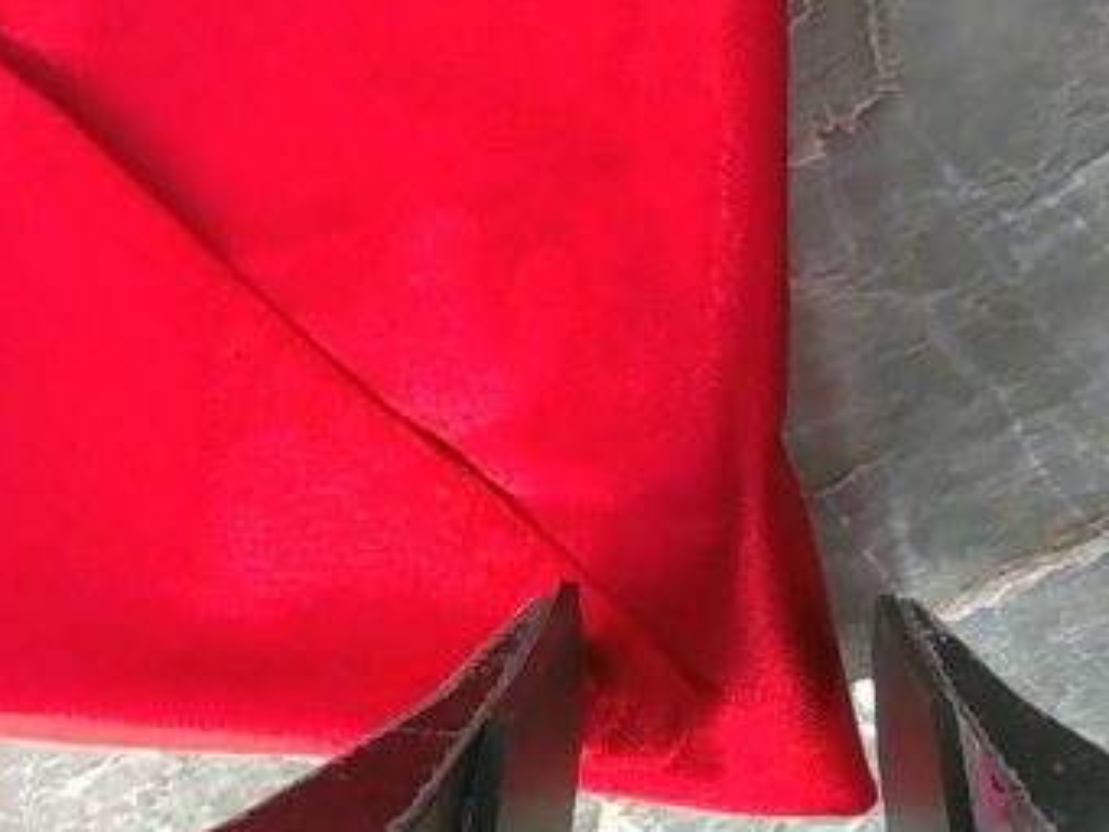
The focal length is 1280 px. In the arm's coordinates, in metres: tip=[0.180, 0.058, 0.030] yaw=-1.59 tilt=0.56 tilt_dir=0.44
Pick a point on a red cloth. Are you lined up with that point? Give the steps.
Red cloth: at (245, 66)
Going straight down, the gripper lands at: (750, 578)
Offset right in the picture ≈ -0.063 m
Offset up in the picture ≈ 0.061 m
Picture right, in the arm's axes = (cos(yaw), sin(yaw)) = (cos(-1.59), sin(-1.59)) = (-0.019, -1.000)
Picture up, in the arm's axes = (-sin(yaw), cos(yaw)) = (1.000, -0.019)
Move = offset right · picture right + offset up · picture up = -0.063 · (-0.019, -1.000) + 0.061 · (1.000, -0.019) = (0.062, 0.062) m
New position = tip + move = (0.180, 0.058) + (0.062, 0.062) = (0.242, 0.120) m
Length of the move = √(0.062² + 0.062²) = 0.088 m
Lined up (within 0.02 m)? 0.088 ≥ 0.02, so no
